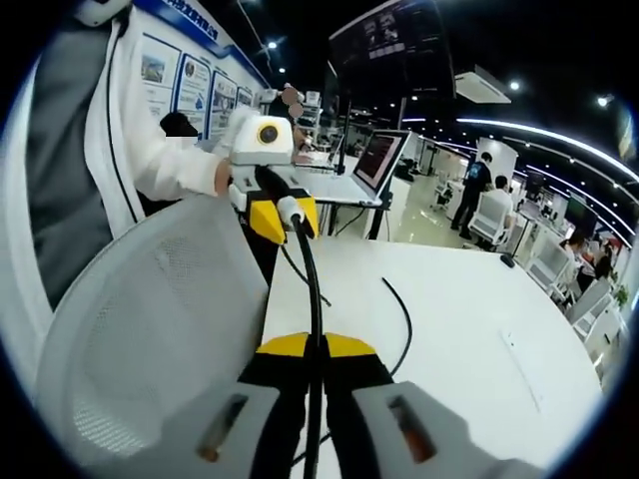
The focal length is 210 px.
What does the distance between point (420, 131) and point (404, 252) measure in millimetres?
5783

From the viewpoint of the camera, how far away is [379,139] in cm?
70.9

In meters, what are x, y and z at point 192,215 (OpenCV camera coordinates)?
(-0.187, -0.039, 0.267)

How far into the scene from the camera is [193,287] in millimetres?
245

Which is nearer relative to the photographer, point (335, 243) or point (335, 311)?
point (335, 311)

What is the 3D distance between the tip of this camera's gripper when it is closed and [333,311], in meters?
0.30

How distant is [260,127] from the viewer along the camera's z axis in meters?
0.21

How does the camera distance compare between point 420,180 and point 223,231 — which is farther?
point 420,180

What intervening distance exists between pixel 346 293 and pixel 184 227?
0.36 meters

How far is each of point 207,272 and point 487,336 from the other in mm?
611

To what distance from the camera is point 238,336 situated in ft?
1.00

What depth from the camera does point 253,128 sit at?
0.21 m

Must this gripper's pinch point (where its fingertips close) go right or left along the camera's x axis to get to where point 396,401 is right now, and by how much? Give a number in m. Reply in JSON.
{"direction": "right", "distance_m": 0.020}

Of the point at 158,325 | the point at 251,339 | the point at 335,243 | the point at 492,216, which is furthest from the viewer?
the point at 492,216

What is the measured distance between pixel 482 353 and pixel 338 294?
37.2 cm

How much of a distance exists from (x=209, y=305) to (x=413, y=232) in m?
3.01

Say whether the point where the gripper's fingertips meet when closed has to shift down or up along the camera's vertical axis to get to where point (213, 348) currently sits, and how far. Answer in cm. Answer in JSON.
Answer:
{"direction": "down", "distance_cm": 9.1}

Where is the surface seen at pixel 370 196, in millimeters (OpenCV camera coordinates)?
(161, -143, 642)

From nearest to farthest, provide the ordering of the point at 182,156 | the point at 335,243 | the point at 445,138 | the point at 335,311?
the point at 182,156 → the point at 335,311 → the point at 335,243 → the point at 445,138

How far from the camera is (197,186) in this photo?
0.28m

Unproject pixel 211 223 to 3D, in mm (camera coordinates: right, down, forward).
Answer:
(-175, -30, 306)

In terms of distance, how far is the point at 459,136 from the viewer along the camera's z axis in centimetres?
437.4

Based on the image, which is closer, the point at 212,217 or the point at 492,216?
the point at 212,217

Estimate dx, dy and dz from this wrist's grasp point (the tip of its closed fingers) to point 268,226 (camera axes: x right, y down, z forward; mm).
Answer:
(-50, -75, 57)

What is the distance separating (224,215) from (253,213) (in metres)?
0.19

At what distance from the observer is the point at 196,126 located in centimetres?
177.5

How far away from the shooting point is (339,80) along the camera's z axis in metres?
0.75
